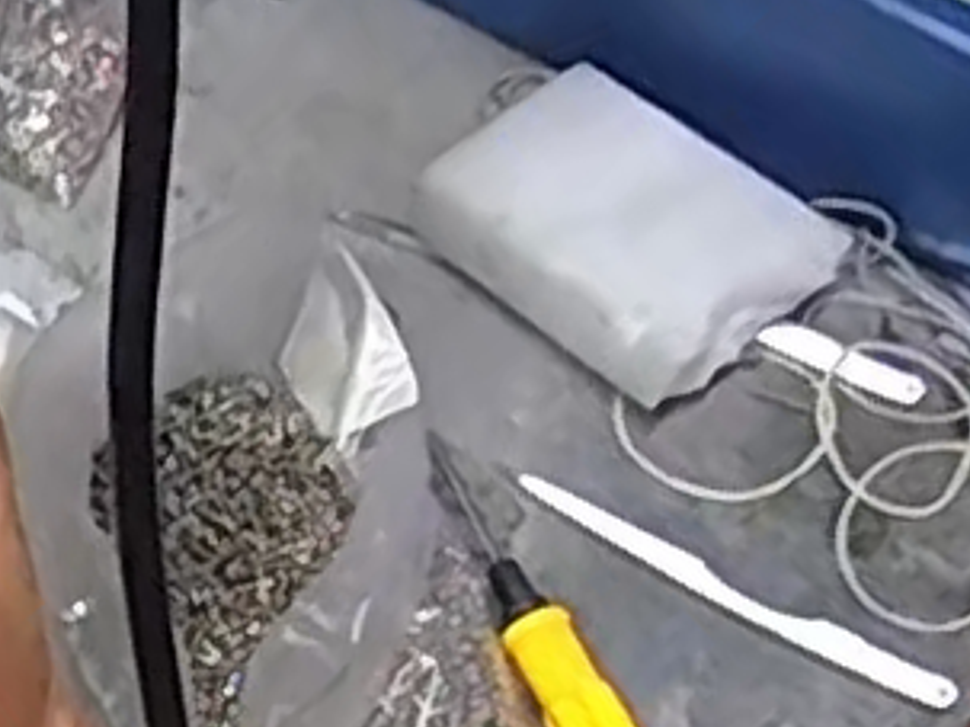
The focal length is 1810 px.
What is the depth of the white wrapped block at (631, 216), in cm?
43.8
